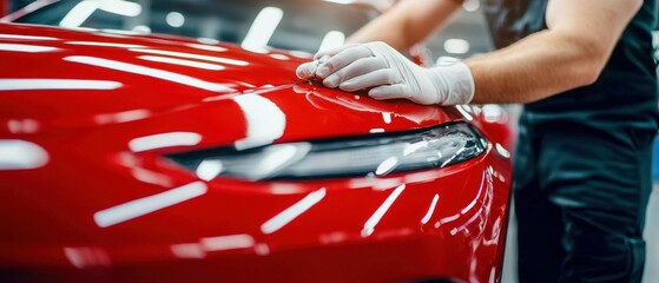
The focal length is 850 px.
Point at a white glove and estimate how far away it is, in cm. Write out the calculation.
Pixel: (390, 76)
Edge pixels: (298, 66), (473, 87)
Apparent size = sqrt((473 - 298)^2 + (87 - 66)^2) = 176 px
Real size ≈ 25.8 cm
Distance from the camera = focal length * real size / apparent size = 850 * 25.8 / 176 = 124.6 cm
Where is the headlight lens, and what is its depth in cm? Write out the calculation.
Pixel: (340, 156)
Edge pixels: (170, 158), (486, 144)
Apparent size = sqrt((486 - 170)^2 + (158 - 144)^2) = 316 px
Real size ≈ 39.8 cm
Distance from the camera = focal length * real size / apparent size = 850 * 39.8 / 316 = 107.1 cm
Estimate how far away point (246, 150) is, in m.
1.018
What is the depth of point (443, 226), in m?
1.059
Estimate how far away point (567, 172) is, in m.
1.640
